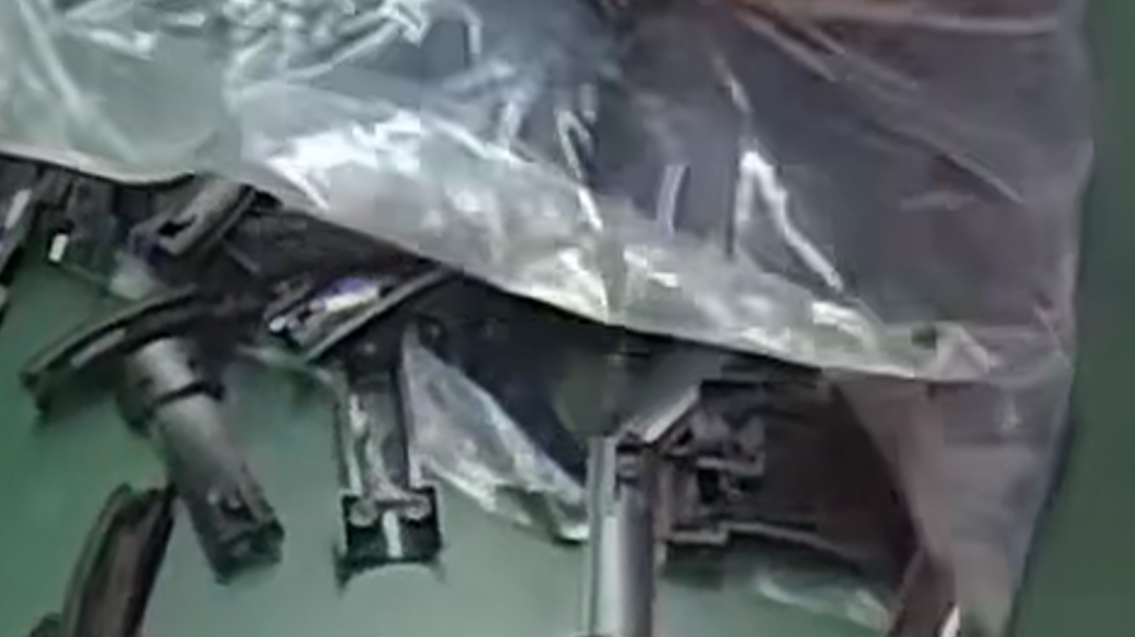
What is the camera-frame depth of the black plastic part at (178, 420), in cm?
47.1
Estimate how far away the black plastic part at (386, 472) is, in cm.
46.8
